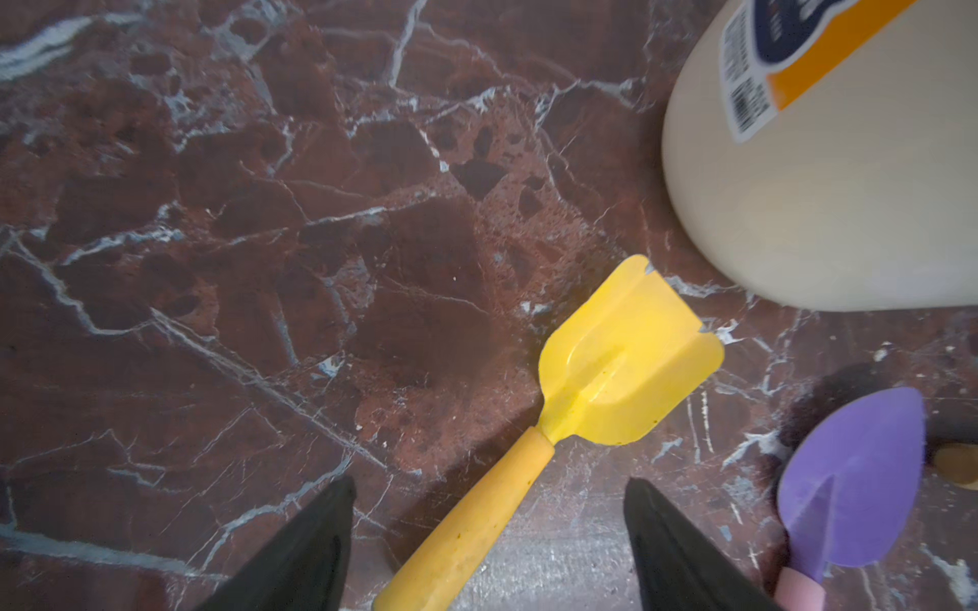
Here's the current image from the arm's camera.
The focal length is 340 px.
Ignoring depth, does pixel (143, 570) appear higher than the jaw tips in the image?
no
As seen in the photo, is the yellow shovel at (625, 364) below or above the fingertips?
above
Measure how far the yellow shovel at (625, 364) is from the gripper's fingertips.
4.8 inches
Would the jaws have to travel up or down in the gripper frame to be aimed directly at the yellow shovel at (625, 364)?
down
